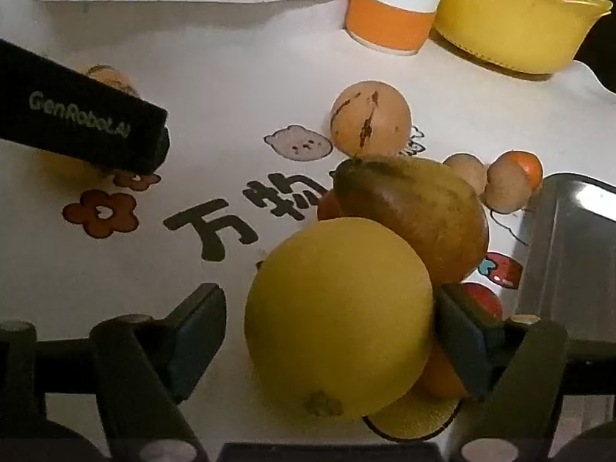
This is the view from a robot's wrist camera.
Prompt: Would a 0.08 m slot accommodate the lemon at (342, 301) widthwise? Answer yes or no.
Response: yes

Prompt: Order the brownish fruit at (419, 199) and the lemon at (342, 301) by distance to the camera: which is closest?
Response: the lemon

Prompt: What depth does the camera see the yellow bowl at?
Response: 0.476 m

